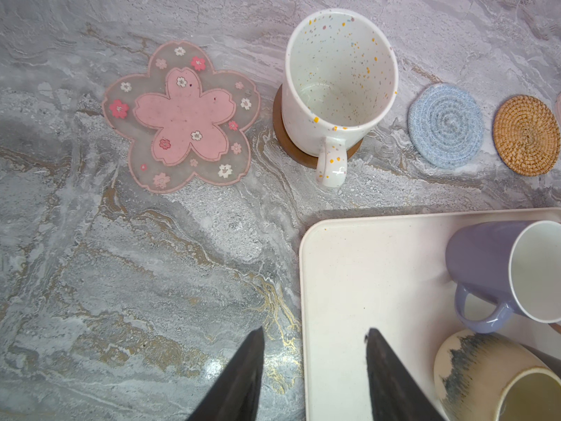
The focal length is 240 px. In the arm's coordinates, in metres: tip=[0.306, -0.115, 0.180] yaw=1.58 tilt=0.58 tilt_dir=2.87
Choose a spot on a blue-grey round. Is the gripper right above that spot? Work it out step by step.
Blue-grey round: at (446, 125)
Where the gripper would land: (284, 271)
Error right in the picture ≈ 0.204 m
Error up in the picture ≈ 0.166 m
Picture right, in the arm's axes = (cos(yaw), sin(yaw)) = (cos(1.58), sin(1.58)) = (-0.009, 1.000)
Picture up, in the arm's axes = (-sin(yaw), cos(yaw)) = (-1.000, -0.009)
Move = error right · picture right + error up · picture up = 0.204 · (-0.009, 1.000) + 0.166 · (-1.000, -0.009) = (-0.168, 0.203) m
New position = tip + move = (0.306, -0.115) + (-0.168, 0.203) = (0.138, 0.088) m
Length of the move = √((-0.168)² + 0.203²) = 0.264 m
Lined up (within 0.02 m)? 0.264 ≥ 0.02, so no
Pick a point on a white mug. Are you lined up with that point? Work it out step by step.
White mug: at (340, 83)
Where the gripper would land: (284, 271)
Error right in the picture ≈ 0.056 m
Error up in the picture ≈ 0.190 m
Picture right, in the arm's axes = (cos(yaw), sin(yaw)) = (cos(1.58), sin(1.58)) = (-0.009, 1.000)
Picture up, in the arm's axes = (-sin(yaw), cos(yaw)) = (-1.000, -0.009)
Move = error right · picture right + error up · picture up = 0.056 · (-0.009, 1.000) + 0.190 · (-1.000, -0.009) = (-0.191, 0.054) m
New position = tip + move = (0.306, -0.115) + (-0.191, 0.054) = (0.115, -0.061) m
Length of the move = √((-0.191)² + 0.054²) = 0.198 m
Lined up (within 0.02 m)? 0.198 ≥ 0.02, so no
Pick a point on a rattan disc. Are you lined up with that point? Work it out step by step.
Rattan disc: at (527, 135)
Where the gripper would land: (284, 271)
Error right in the picture ≈ 0.332 m
Error up in the picture ≈ 0.163 m
Picture right, in the arm's axes = (cos(yaw), sin(yaw)) = (cos(1.58), sin(1.58)) = (-0.009, 1.000)
Picture up, in the arm's axes = (-sin(yaw), cos(yaw)) = (-1.000, -0.009)
Move = error right · picture right + error up · picture up = 0.332 · (-0.009, 1.000) + 0.163 · (-1.000, -0.009) = (-0.166, 0.331) m
New position = tip + move = (0.306, -0.115) + (-0.166, 0.331) = (0.140, 0.216) m
Length of the move = √((-0.166)² + 0.331²) = 0.370 m
Lined up (within 0.02 m)? 0.370 ≥ 0.02, so no
